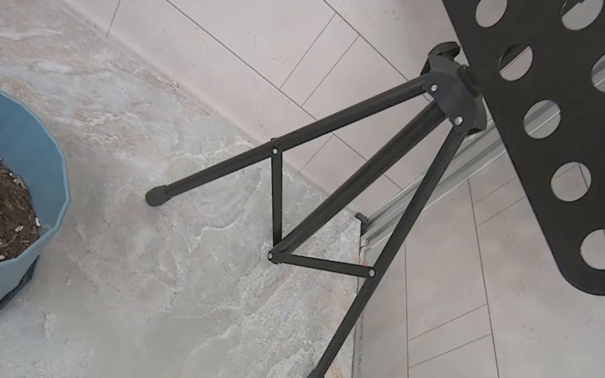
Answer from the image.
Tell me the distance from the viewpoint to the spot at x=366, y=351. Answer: 62.9 centimeters
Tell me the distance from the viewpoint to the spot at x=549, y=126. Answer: 29.8 centimeters
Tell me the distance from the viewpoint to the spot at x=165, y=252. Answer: 47.7 centimeters
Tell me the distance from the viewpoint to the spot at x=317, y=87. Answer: 62.9 centimeters
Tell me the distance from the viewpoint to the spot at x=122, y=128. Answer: 53.5 centimeters
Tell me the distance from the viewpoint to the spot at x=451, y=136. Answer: 37.8 centimeters
